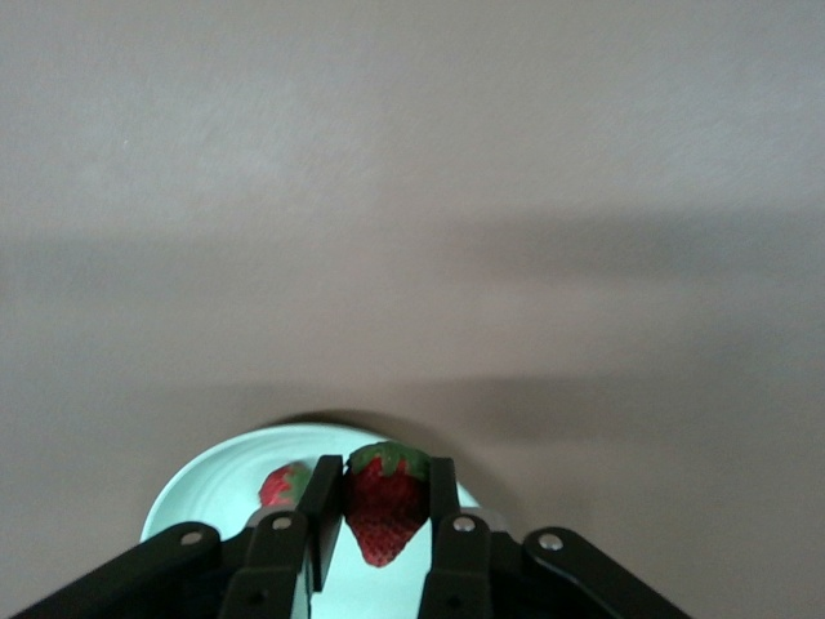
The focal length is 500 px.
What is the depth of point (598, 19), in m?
0.211
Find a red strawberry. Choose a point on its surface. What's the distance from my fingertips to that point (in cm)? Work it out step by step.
Where the fingertips would meet: pixel (385, 504), depth: about 16.4 cm
Red strawberry: pixel (388, 473), depth: about 14.4 cm
Forward = object depth - fingertip depth = 14.4 - 16.4 = -2.0 cm
Right of the fingertips: about 0.2 cm
Down from the fingertips: about -1.6 cm
Total distance = sqrt(forward^2 + right^2 + down^2) = sqrt((-2.0)^2 + 0.2^2 + (-1.6)^2) = 2.6 cm
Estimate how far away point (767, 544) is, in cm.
26.6
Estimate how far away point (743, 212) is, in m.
0.226
